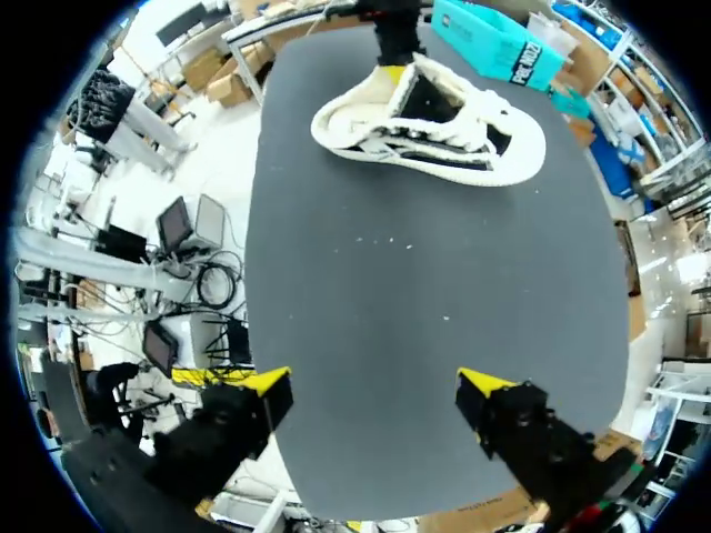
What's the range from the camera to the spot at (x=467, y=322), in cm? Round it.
27 centimeters
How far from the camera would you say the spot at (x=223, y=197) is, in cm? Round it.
104 centimeters
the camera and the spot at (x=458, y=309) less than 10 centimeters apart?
no
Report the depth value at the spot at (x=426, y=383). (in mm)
258 millimeters
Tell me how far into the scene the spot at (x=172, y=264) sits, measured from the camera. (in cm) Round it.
79 centimeters
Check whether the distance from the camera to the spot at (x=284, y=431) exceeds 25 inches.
no
